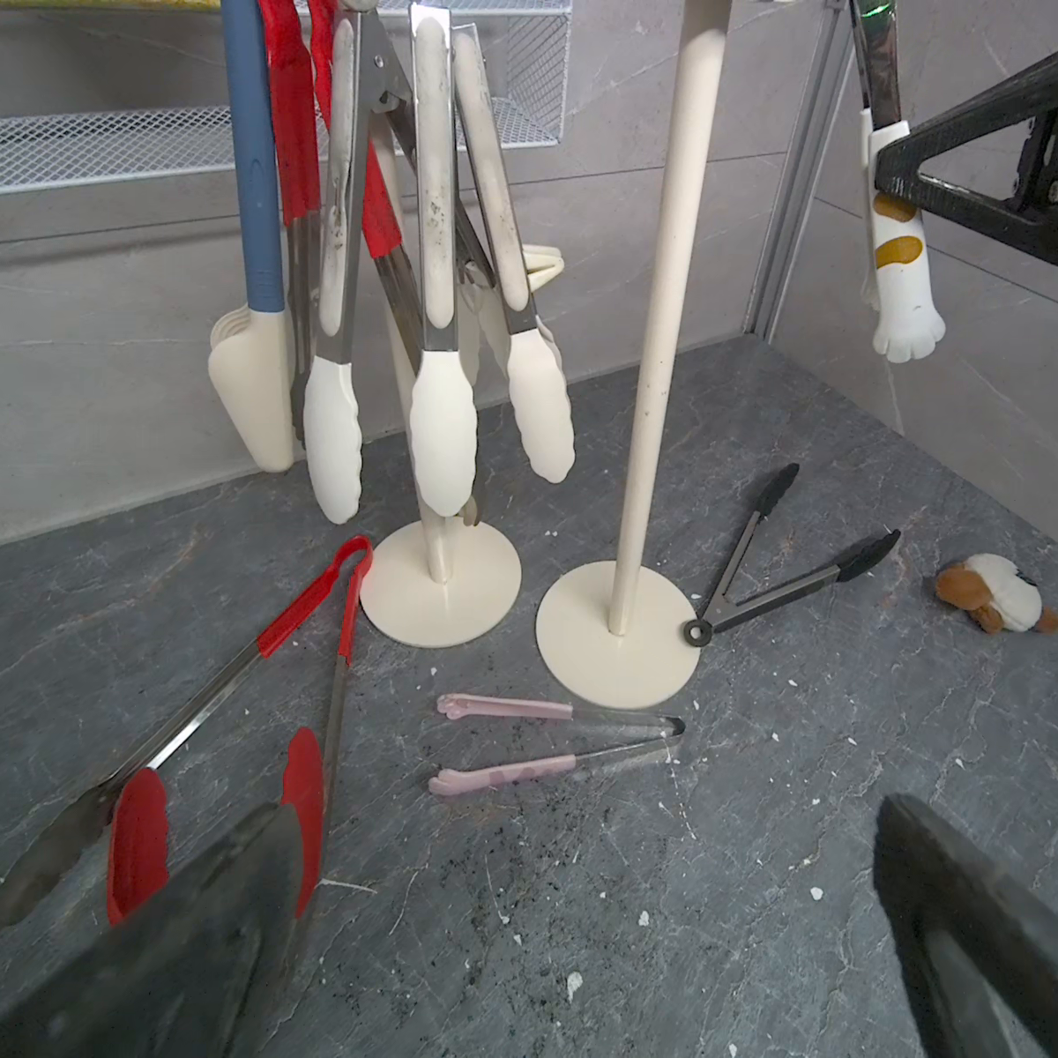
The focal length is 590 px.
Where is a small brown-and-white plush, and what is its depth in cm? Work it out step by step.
Location: (984, 585)
Endpoints: (981, 627), (1019, 574)
Span in pixels = √((1019 - 981)² + (627 - 574)²) = 65 px
Real span ≈ 5.7 cm
Distance = focal length · real span / span in pixels = 590 · 5.7 / 65 = 51.7 cm
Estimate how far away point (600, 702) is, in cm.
45.6
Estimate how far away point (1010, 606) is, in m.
0.518
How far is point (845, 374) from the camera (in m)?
0.846
